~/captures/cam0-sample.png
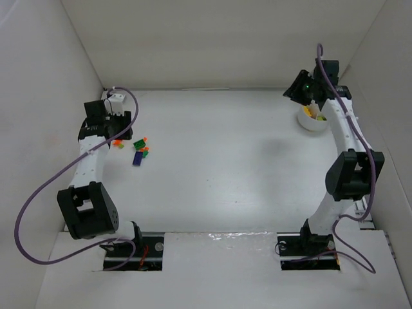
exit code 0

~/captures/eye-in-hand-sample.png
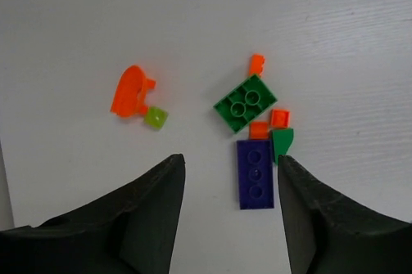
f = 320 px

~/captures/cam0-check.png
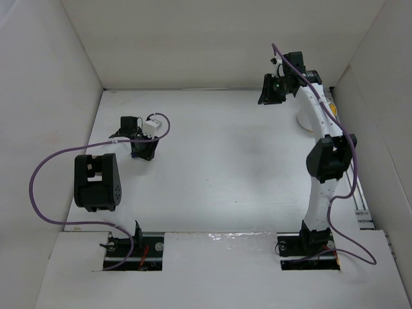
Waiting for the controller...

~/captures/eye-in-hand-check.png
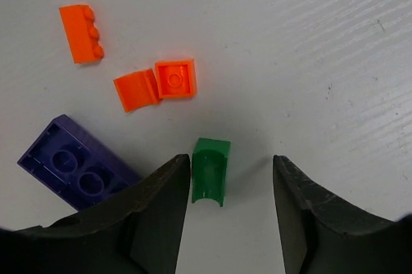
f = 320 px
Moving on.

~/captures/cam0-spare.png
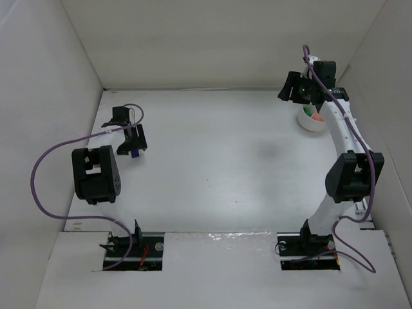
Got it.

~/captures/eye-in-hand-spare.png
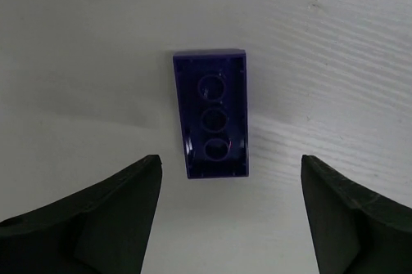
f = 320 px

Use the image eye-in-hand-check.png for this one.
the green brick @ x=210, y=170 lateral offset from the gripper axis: 0.9cm to the left
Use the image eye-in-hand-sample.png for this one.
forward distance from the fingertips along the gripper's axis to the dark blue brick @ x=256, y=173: 7.1cm
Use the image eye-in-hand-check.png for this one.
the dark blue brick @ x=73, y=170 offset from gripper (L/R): 7.3cm to the left
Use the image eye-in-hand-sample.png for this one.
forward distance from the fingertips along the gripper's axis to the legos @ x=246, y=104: 11.5cm
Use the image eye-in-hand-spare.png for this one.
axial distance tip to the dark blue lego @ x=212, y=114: 1.7cm
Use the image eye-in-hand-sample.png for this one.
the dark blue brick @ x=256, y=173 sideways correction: 1.9cm to the right
